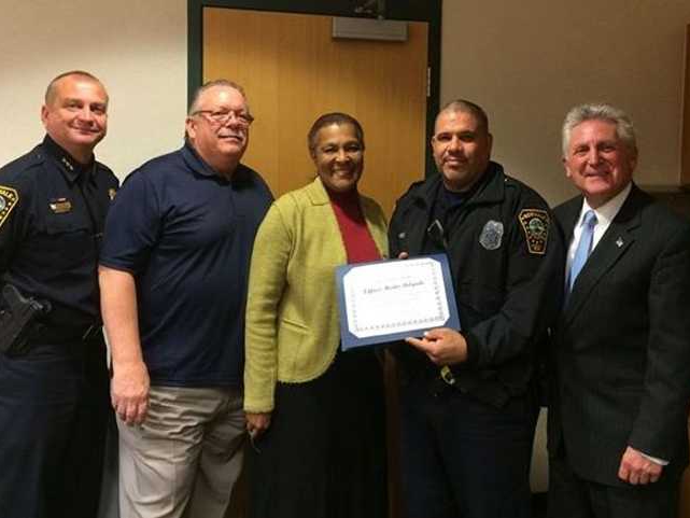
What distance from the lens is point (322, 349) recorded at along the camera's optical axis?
1.97m

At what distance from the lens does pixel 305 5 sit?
261cm

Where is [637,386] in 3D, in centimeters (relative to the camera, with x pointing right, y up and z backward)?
(67, -29, -172)

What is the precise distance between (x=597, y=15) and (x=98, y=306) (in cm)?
218

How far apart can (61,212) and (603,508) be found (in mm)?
1559

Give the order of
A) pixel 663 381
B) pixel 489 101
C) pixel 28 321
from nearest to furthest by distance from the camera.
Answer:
pixel 663 381
pixel 28 321
pixel 489 101

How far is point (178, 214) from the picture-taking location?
1950mm

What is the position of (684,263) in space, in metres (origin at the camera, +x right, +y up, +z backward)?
(0.74, -0.01, -1.65)

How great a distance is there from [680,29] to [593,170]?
66.2 inches

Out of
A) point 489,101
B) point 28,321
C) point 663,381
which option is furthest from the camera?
point 489,101

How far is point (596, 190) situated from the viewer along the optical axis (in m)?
1.76

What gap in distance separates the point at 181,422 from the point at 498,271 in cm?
94

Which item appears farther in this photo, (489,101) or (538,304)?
(489,101)

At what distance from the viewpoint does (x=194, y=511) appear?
2270 millimetres

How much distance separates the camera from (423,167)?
9.16 ft

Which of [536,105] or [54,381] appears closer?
[54,381]

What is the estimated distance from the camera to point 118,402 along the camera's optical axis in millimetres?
1929

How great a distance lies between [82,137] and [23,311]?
0.49 m

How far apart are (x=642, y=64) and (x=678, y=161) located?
42 cm

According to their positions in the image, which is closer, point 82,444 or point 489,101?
point 82,444

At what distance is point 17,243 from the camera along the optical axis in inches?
77.4

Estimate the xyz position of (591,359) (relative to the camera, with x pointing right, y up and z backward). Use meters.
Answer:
(0.57, -0.23, -1.76)

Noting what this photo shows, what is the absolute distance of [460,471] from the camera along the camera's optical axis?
1906 mm
